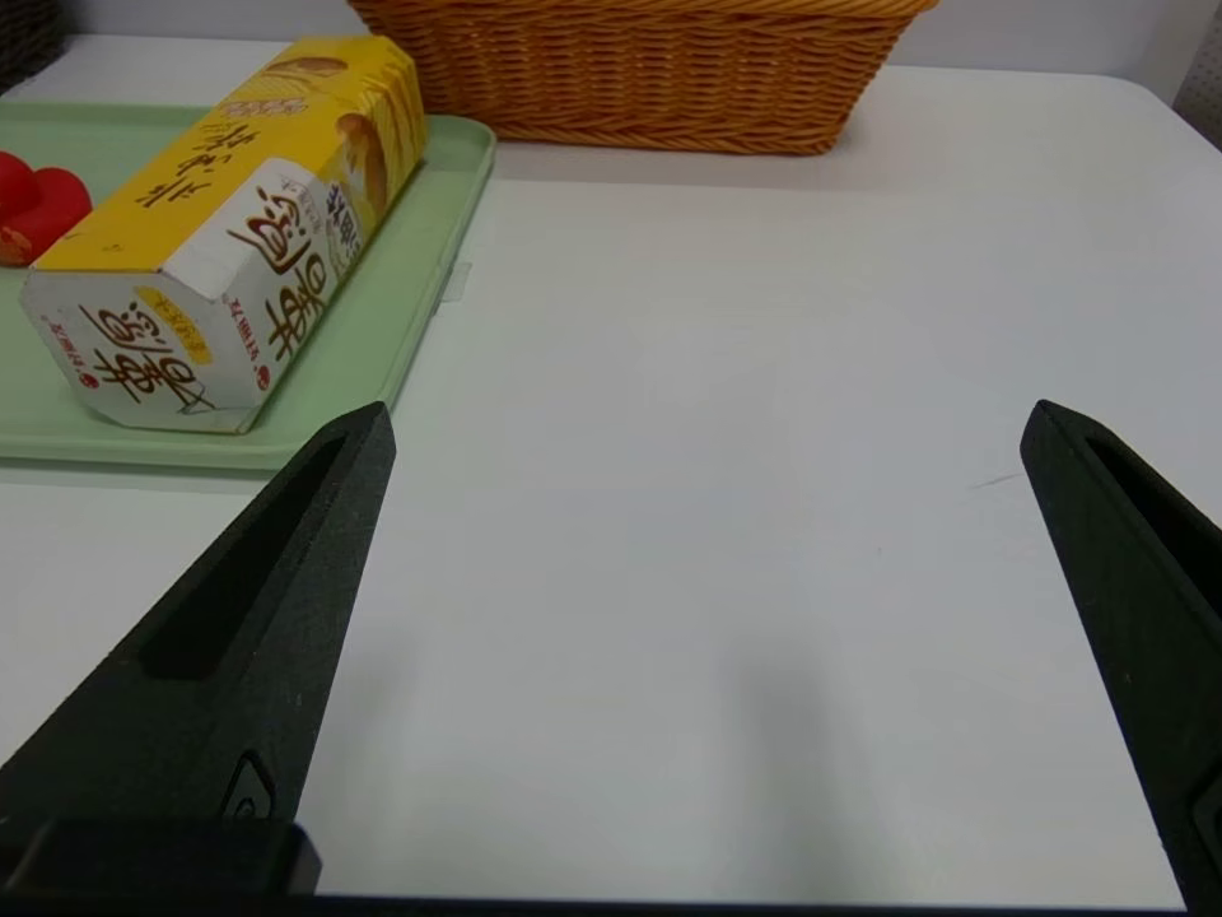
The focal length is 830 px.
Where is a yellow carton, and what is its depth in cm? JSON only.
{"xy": [177, 294], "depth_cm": 23.0}
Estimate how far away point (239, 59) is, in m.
0.54
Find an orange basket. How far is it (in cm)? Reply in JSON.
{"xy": [663, 74], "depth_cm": 40.7}
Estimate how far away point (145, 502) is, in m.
0.25
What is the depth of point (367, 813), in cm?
18.4
